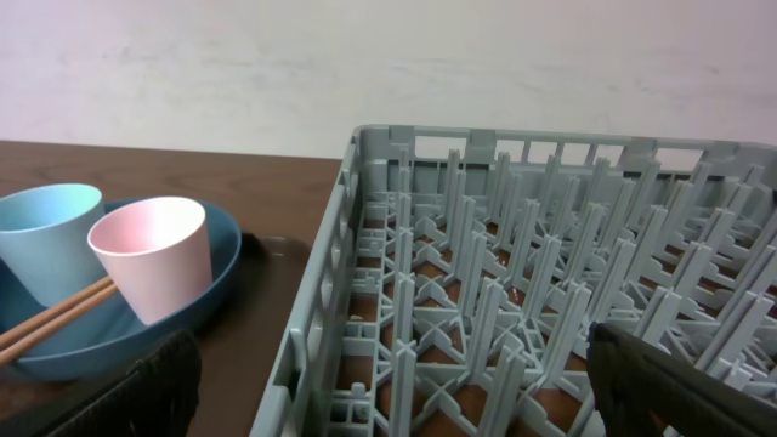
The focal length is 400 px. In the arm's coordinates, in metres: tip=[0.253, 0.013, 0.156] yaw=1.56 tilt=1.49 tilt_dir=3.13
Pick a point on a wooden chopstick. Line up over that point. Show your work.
Wooden chopstick: at (46, 322)
Spot straight below the gripper: below the image
Gap right in the image ≈ -0.218 m
Gap up in the image ≈ 0.121 m
Image right, in the arm's axes = (cos(yaw), sin(yaw)) = (cos(1.56), sin(1.56)) = (0.011, 1.000)
Image up, in the arm's axes = (-sin(yaw), cos(yaw)) = (-1.000, 0.011)
Move = gap right × image right + gap up × image up = -0.218 × (0.011, 1.000) + 0.121 × (-1.000, 0.011) = (-0.123, -0.217) m
New position = tip + move = (0.253, 0.013) + (-0.123, -0.217) = (0.130, -0.204) m
Length of the move = √((-0.123)² + (-0.217)²) = 0.249 m
Lined up already (within 0.02 m)? 0.249 ≥ 0.02, so no
